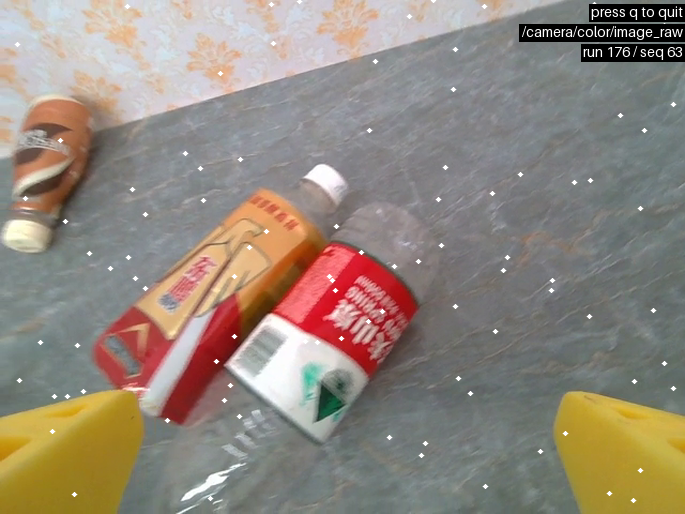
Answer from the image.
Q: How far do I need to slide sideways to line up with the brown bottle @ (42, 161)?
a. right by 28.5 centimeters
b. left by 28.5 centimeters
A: b
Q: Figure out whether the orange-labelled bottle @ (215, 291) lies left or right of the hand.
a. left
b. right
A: a
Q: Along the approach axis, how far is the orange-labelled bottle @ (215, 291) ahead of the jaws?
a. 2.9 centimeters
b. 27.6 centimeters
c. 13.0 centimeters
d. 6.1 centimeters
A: c
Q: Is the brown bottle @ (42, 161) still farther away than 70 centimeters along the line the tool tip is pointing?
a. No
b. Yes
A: a
